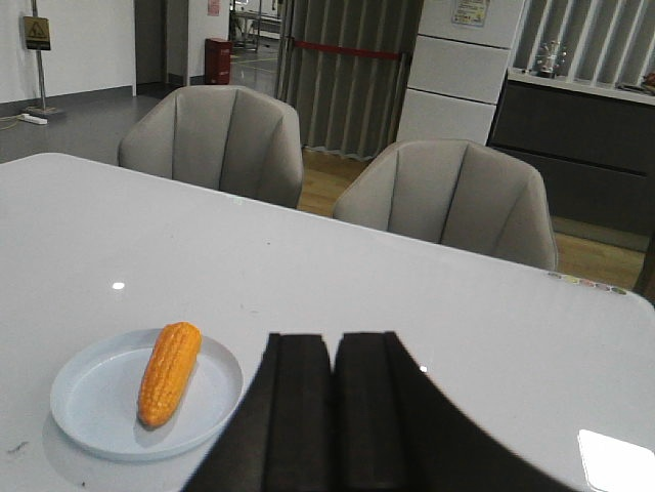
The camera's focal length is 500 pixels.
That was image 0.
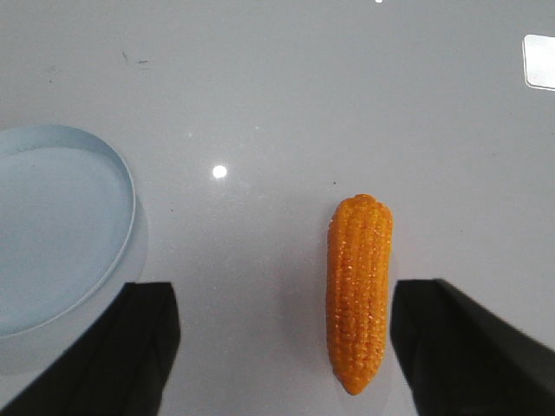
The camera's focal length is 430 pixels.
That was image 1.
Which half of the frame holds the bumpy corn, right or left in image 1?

right

